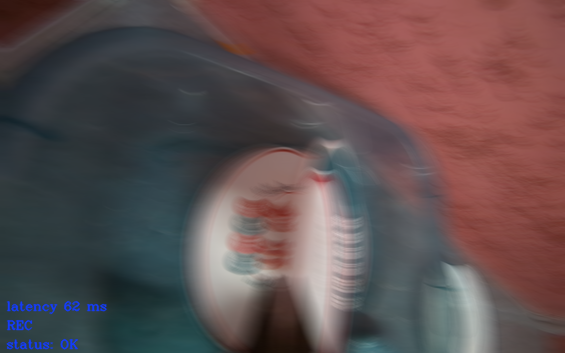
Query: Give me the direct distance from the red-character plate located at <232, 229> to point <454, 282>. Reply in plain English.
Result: Close to 9.9 in.
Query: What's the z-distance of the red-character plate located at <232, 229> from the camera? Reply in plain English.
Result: It's about 7.4 in away.
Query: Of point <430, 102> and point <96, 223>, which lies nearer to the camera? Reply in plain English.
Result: Point <96, 223> sits closer.
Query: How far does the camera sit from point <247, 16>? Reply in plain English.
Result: Close to 9.7 in.
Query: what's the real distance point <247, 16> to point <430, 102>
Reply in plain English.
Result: approx 9.6 in
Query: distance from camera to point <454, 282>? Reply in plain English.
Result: About 8.8 in from the camera.
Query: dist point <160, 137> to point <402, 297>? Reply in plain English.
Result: About 14.9 in.
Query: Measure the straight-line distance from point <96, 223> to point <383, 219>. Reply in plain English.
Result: Just about 13.7 in.
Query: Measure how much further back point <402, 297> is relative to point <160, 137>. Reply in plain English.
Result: Around 4.5 in deeper.
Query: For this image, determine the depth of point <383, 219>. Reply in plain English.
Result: Maybe 12.5 in.
